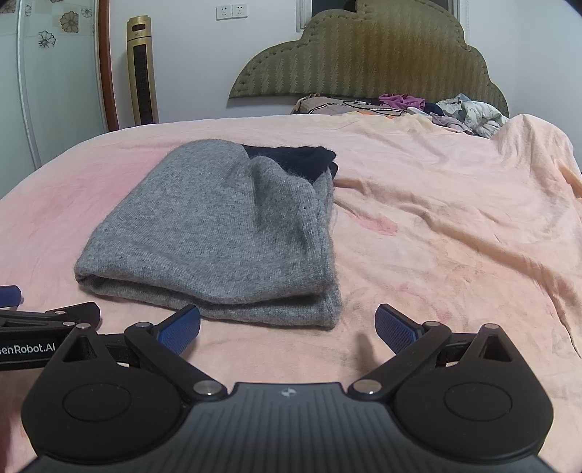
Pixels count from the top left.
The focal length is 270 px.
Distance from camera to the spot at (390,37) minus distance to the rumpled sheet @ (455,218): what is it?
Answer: From the camera, the spot at (390,37) is more distant than the rumpled sheet @ (455,218) by 100.1cm.
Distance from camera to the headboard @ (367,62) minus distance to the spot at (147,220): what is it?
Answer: From the camera, the headboard @ (367,62) is more distant than the spot at (147,220) by 114.3cm.
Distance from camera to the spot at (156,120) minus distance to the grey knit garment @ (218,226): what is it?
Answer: From the camera, the spot at (156,120) is more distant than the grey knit garment @ (218,226) by 102.6cm.
